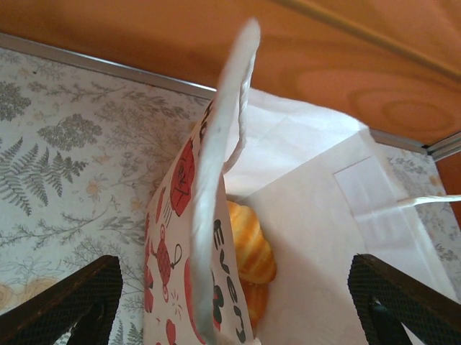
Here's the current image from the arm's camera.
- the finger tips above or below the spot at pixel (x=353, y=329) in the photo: Above
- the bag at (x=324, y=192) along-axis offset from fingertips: 14.6 cm
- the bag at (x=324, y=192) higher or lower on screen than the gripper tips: Higher
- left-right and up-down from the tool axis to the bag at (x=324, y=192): Right 8.0 cm, then down 5.5 cm
